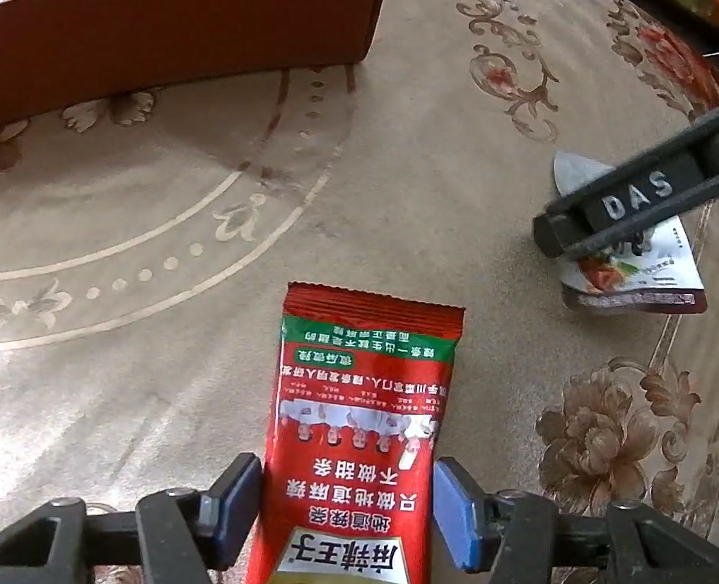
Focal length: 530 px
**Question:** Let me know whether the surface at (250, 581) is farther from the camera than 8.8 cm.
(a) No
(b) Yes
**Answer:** b

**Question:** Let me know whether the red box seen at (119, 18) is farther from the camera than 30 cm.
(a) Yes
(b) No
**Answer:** b

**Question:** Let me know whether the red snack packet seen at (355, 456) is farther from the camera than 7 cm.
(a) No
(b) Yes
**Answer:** b

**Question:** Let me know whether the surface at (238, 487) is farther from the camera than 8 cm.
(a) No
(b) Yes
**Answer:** b

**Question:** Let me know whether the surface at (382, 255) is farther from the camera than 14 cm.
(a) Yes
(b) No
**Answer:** a

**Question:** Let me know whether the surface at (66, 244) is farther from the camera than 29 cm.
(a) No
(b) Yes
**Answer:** a

